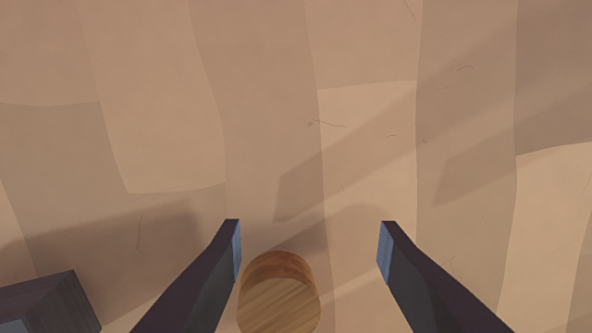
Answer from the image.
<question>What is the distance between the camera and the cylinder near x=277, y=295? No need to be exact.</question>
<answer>From where the picture was taken, the cylinder near x=277, y=295 is about 14 cm away.</answer>
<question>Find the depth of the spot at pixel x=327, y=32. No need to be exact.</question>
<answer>The depth of the spot at pixel x=327, y=32 is 14 cm.</answer>
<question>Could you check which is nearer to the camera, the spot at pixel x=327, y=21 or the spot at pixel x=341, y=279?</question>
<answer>Comparing how far the spot at pixel x=327, y=21 and the spot at pixel x=341, y=279 are from the camera, the nearer is the spot at pixel x=327, y=21.</answer>
